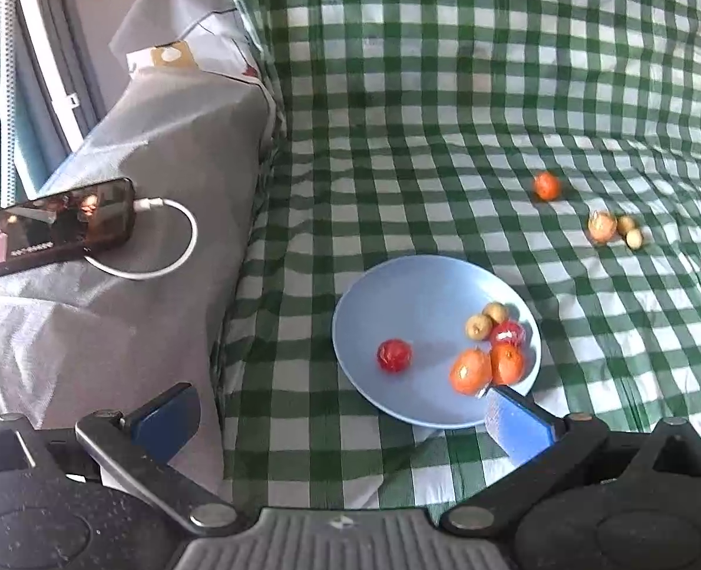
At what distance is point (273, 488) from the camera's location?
12.08 inches

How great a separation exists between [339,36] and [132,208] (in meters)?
0.468

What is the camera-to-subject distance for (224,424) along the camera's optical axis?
34.1 cm

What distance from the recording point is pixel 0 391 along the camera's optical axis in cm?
19.1

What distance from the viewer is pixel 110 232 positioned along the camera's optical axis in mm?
271

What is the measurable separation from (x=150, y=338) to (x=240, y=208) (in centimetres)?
21.9

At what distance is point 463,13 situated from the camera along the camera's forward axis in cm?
57.5

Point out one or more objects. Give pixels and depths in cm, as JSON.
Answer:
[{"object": "phone", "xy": [51, 227], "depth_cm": 27.0}]

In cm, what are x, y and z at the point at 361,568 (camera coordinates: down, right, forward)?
(3.7, 0.2, 4.9)

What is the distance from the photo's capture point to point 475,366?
0.347m

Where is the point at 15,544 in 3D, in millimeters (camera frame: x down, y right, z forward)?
(39, -50, 42)

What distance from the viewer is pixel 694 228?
0.512 metres

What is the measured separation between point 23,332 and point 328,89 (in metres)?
0.567

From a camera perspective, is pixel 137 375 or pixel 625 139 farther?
pixel 625 139

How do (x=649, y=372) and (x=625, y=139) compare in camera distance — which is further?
(x=625, y=139)

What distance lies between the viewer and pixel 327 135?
66.0 cm

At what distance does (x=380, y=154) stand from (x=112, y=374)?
50.2 centimetres

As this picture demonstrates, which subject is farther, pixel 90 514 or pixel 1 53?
pixel 1 53
